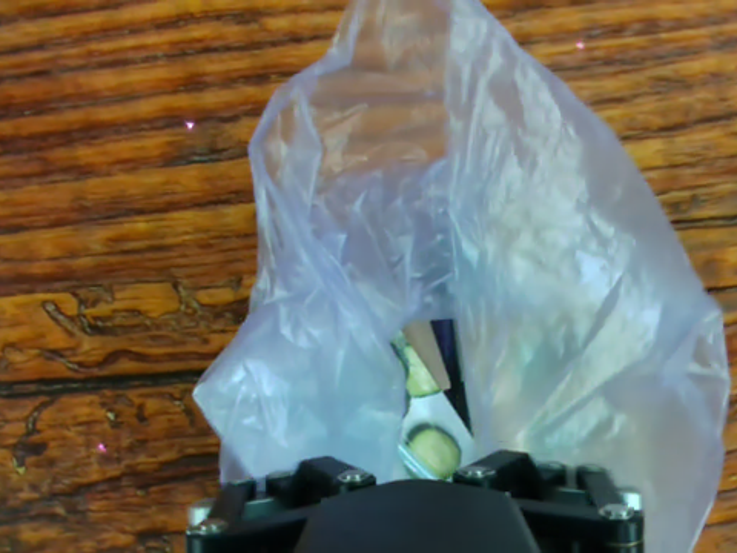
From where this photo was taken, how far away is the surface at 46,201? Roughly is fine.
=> 433 millimetres.
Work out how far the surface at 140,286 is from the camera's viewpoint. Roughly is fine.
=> 435 millimetres.
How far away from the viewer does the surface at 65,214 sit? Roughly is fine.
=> 434 millimetres.
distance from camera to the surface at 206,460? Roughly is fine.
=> 440 millimetres.
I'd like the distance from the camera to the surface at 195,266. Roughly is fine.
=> 434 millimetres.
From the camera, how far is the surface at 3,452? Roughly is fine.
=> 441 millimetres.
